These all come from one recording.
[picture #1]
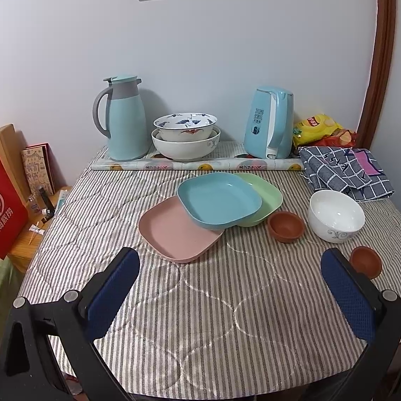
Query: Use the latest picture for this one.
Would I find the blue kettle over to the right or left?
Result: right
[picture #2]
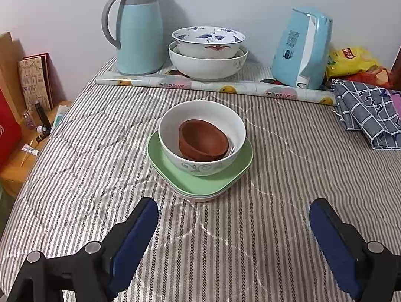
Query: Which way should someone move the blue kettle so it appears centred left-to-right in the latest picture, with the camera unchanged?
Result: right
